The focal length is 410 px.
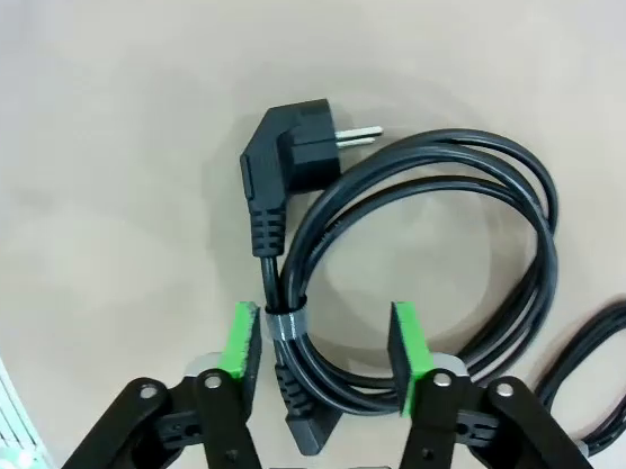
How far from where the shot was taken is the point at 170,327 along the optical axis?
19.7 centimetres

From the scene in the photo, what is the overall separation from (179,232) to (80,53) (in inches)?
3.90

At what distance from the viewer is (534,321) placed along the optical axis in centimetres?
19.6

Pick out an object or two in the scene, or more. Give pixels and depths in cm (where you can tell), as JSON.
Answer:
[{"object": "coiled black cable", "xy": [444, 164]}, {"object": "angled plug", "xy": [304, 151], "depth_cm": 14.8}]

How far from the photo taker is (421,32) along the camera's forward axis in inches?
6.54

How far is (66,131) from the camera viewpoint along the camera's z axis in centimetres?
16.3

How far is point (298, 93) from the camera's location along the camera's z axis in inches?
6.70

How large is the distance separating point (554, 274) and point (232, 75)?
18.3 centimetres

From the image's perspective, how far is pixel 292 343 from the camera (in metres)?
0.167

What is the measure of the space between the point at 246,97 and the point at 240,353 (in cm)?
10.8

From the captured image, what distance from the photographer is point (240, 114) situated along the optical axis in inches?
6.70

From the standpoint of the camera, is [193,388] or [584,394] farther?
[584,394]

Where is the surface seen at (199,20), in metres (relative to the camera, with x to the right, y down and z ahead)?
(-0.049, -0.094, 0.156)

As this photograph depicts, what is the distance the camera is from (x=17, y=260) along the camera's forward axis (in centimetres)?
17.8

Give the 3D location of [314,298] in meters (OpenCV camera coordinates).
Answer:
(0.001, 0.032, 0.199)

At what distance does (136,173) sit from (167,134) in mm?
23

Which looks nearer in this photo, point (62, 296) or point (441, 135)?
point (441, 135)

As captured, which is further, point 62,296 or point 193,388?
point 62,296
